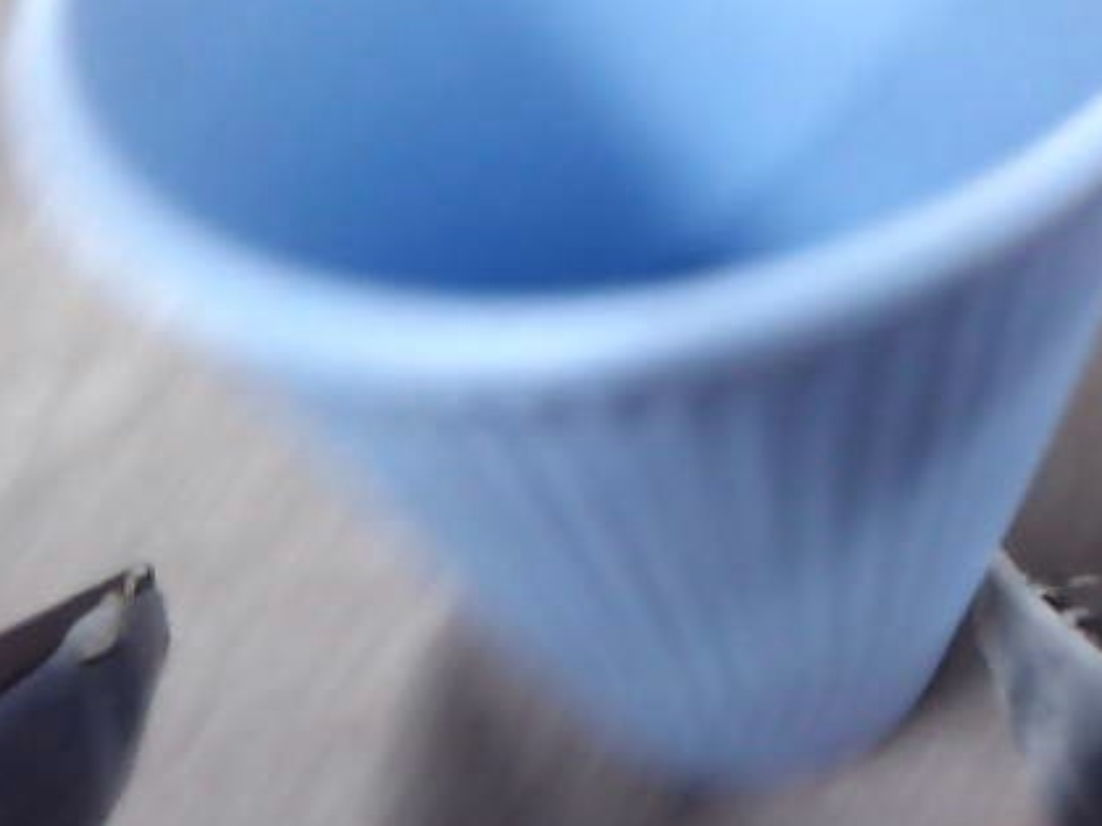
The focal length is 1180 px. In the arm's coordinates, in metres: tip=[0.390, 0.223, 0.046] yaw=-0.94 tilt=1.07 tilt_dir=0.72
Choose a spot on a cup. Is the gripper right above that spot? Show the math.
Cup: at (719, 345)
Where the gripper would land: (613, 697)
Gap right in the picture ≈ 0.018 m
Gap up in the picture ≈ -0.029 m (measured in the arm's xy plane; from this camera angle, the point appears above the landing spot)
Picture right, in the arm's axes = (cos(yaw), sin(yaw)) = (cos(-0.94), sin(-0.94)) = (0.590, -0.808)
Picture up, in the arm's axes = (-sin(yaw), cos(yaw)) = (0.808, 0.590)
Move = gap right × picture right + gap up × picture up = 0.018 × (0.590, -0.808) + (-0.029) × (0.808, 0.590) = (-0.013, -0.032) m
Target = tip + move = (0.390, 0.223) + (-0.013, -0.032) = (0.377, 0.191) m
Length of the move = √((-0.013)² + (-0.032)²) = 0.035 m
Lined up (within 0.02 m)? 0.035 ≥ 0.02, so no
